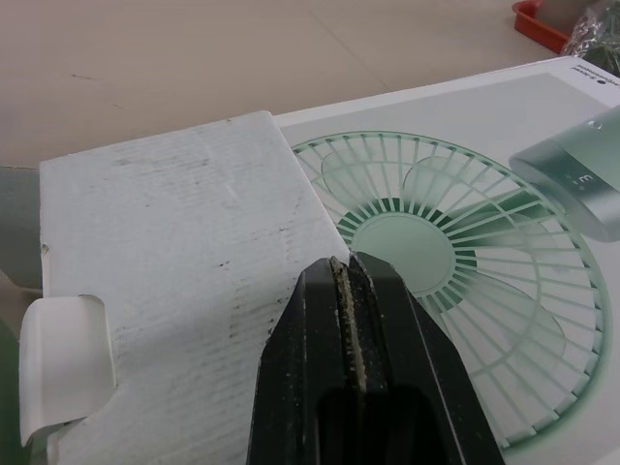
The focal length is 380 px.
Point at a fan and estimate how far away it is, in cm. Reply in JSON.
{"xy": [485, 252], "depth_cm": 11.3}
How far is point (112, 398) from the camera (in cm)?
8.2
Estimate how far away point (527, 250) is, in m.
0.114
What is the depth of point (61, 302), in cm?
9.0
